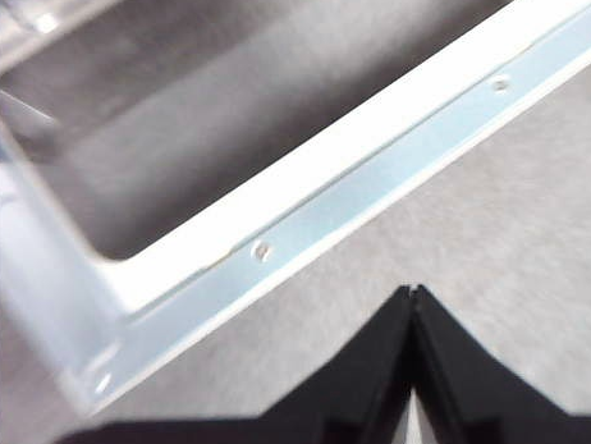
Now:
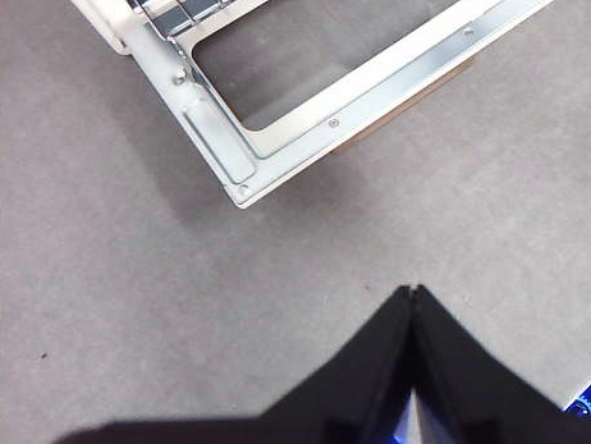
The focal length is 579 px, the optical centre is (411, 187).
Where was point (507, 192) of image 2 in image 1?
[527, 323]
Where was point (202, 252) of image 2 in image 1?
[35, 432]
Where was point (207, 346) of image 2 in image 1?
out of view
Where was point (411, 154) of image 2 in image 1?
[385, 258]
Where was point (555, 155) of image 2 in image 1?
out of view
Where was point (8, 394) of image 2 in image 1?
out of view
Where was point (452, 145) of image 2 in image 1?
[449, 244]
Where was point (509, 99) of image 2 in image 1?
[540, 169]
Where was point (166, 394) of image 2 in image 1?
out of view
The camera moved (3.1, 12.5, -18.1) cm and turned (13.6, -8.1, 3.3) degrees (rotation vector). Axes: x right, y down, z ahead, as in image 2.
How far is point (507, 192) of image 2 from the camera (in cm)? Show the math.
In image 1: (527, 323)
Lens distortion: small
Corrected for the turn = (527, 323) rotated by (-13.6, 8.1, -3.3) degrees = (644, 479)
Parallax in y = 479 - 192 = 287 px
Pixels from centre = 479 - 187 = 292 px
Depth = (focal length * move down - pixels from centre * move ahead) / parallax = (579 * 12.5 - 292 * (-18.1)) / 287 = (7237.5 - (-5285.2)) / 287 = 12522.7 / 287 = 43.6 cm
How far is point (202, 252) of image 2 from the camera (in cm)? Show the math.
In image 1: (35, 432)
Lens distortion: small
Corrected for the turn = (35, 432) rotated by (-13.6, 8.1, -3.3) degrees = (119, 608)
Parallax in y = 608 - 252 = 356 px
Pixels from centre = 608 - 187 = 421 px
Depth = (focal length * move down - pixels from centre * move ahead) / parallax = (579 * 12.5 - 421 * (-18.1)) / 356 = (7237.5 - (-7620.1)) / 356 = 14857.6 / 356 = 41.7 cm
